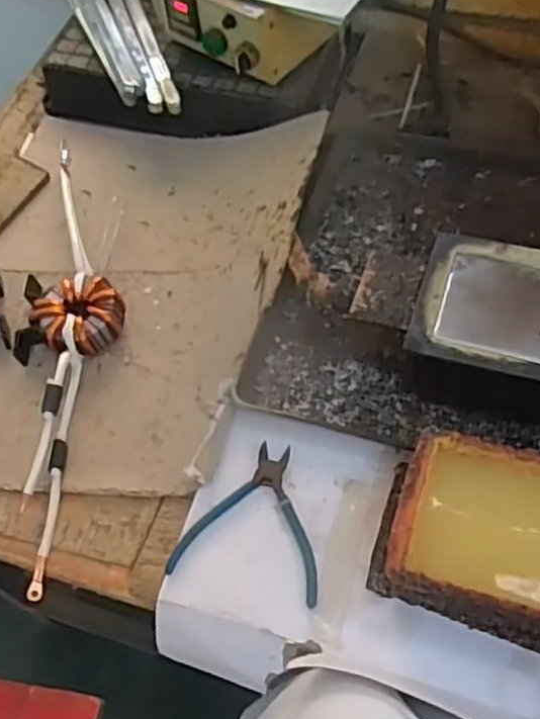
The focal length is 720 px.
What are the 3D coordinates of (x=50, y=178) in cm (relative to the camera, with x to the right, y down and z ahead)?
(-26.6, -21.7, 90.8)

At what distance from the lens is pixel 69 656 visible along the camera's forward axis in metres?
1.323

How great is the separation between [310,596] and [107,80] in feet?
2.167

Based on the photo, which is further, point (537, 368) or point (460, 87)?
point (460, 87)

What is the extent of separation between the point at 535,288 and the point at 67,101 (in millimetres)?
667

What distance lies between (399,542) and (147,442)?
28.4 cm

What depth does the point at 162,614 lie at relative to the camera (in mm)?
585

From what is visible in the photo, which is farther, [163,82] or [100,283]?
[163,82]

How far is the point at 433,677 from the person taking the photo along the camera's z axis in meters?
0.526

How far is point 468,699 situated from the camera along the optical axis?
1.686 ft

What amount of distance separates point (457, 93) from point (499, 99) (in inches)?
2.05

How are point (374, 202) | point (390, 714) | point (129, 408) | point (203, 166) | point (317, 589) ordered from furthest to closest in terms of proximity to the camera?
point (203, 166)
point (374, 202)
point (129, 408)
point (317, 589)
point (390, 714)

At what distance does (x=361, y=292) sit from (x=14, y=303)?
39.5 cm

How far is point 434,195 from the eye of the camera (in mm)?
826

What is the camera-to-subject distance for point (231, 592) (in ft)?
1.895

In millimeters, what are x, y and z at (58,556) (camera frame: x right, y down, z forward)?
(-191, 179, 644)

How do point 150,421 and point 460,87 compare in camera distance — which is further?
point 460,87

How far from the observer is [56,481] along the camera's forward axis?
2.215 ft

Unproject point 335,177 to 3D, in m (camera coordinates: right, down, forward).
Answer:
(0.076, -0.207, 0.848)

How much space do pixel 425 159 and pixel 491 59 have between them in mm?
215

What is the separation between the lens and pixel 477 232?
792 millimetres

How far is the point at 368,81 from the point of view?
0.973 meters

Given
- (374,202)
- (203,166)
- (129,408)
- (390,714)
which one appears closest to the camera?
(390,714)
